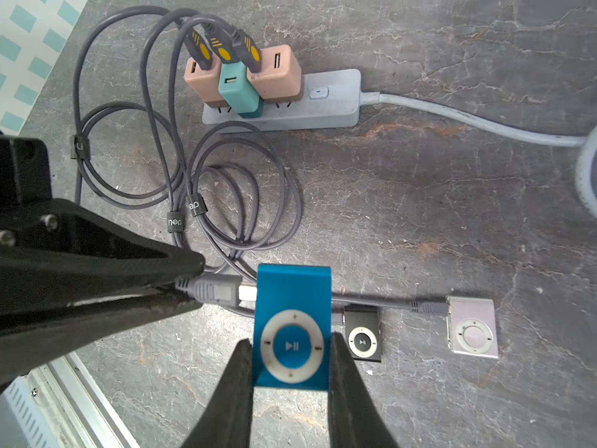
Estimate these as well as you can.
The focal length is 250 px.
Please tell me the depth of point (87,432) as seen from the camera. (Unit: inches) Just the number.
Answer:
11.7
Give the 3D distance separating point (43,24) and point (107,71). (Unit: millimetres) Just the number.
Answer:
247
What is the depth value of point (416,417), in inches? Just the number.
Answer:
8.3
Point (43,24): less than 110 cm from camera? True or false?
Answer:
true
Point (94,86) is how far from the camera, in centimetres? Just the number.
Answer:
39.0
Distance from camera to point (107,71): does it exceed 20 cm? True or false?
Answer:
true
